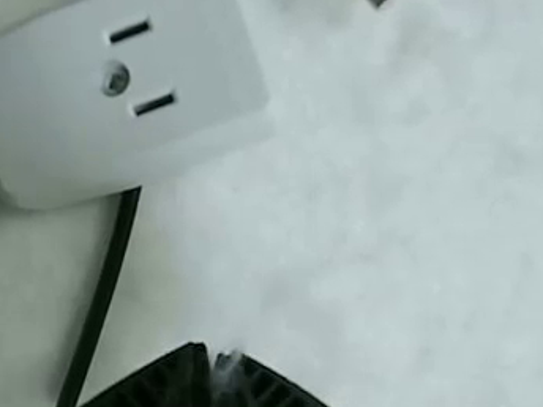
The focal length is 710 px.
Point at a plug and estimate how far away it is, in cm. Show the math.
Pixel: (131, 84)
Edges: (71, 5), (135, 185)
Span in the image = √((135 − 71)² + (185 − 5)²) = 191 px
Real span ≈ 2.8 cm
Distance = focal length × real span ÷ span in the image = 710 × 2.8 ÷ 191 = 10.4 cm
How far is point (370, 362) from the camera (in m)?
0.148
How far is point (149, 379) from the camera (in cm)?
12.0
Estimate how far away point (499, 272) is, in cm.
15.2
